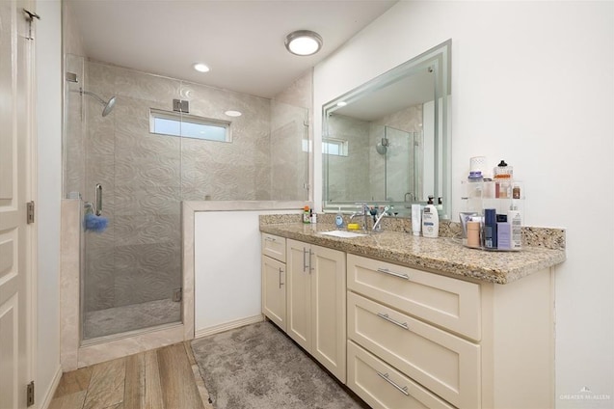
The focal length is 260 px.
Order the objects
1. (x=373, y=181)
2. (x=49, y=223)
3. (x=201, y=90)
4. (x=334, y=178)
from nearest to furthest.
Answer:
1. (x=49, y=223)
2. (x=373, y=181)
3. (x=334, y=178)
4. (x=201, y=90)

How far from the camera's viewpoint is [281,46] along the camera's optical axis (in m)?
2.33

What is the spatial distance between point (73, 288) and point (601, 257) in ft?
8.87

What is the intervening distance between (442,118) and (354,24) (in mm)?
1104

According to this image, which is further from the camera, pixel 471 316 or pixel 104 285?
pixel 104 285

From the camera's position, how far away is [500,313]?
88 cm

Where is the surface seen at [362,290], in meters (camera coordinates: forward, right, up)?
(1.30, 0.28, -0.42)

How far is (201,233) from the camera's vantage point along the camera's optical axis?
2129 millimetres

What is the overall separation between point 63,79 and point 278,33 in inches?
59.4

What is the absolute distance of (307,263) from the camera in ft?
5.69

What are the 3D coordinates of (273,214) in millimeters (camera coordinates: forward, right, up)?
(2421, -308, -92)

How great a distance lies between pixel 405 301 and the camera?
110 centimetres

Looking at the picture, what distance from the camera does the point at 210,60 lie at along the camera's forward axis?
2516mm

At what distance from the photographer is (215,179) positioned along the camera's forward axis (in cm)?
281

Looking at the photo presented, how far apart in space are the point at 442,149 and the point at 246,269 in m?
1.77

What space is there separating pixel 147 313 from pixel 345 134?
2.18 m

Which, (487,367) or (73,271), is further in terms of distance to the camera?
(73,271)

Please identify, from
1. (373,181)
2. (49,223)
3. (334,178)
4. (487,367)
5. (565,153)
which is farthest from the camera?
(334,178)

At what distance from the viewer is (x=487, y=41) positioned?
1363 mm

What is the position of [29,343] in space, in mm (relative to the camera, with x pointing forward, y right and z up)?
(1177, -1235, -620)

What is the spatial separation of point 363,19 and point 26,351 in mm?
2751

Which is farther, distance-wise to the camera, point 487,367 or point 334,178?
point 334,178

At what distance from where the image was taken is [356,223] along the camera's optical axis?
2.17 metres
